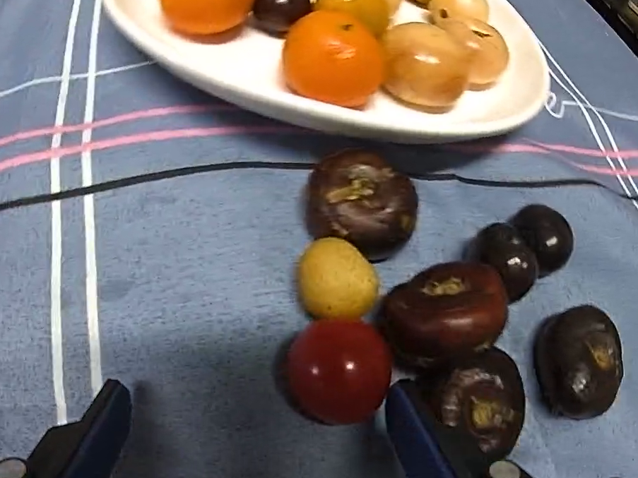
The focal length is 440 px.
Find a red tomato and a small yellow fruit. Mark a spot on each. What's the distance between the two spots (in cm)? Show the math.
Red tomato: pixel (338, 363), depth ~ 11.6 cm
Small yellow fruit: pixel (338, 283), depth ~ 13.2 cm
Gap in the image plane ~ 2.2 cm
Depth gap = 13.2 - 11.6 = 1.6 cm
Total distance = sqrt(gap in the image plane**2 + depth gap**2) = sqrt(2.2**2 + 1.6**2) = 2.7 cm
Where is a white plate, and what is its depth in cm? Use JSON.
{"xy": [518, 98], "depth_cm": 18.1}
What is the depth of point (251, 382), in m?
0.135
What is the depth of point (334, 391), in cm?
11.5
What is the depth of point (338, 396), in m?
0.115
